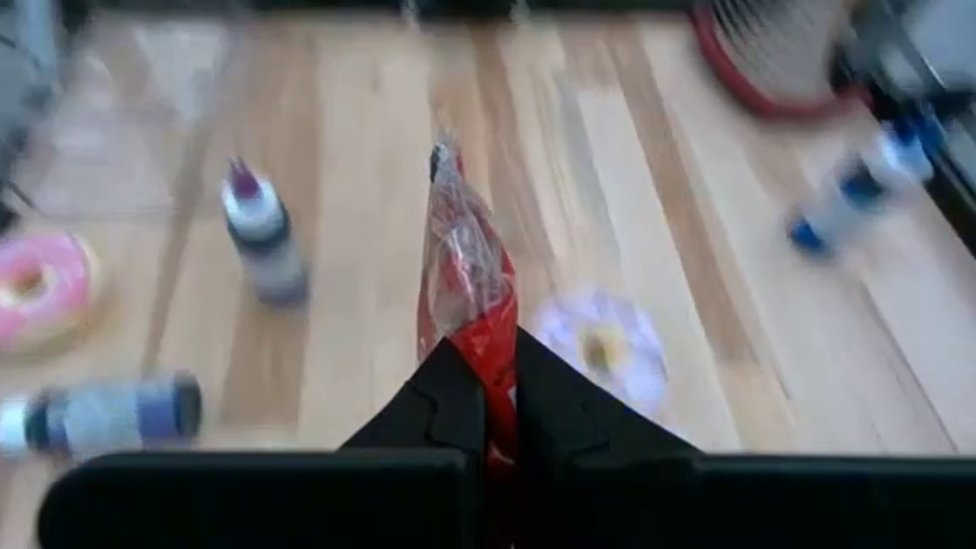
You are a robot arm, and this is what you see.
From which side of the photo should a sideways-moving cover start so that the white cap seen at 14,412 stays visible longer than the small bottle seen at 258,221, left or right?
Right
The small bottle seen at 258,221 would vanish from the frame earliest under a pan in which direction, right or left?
Right
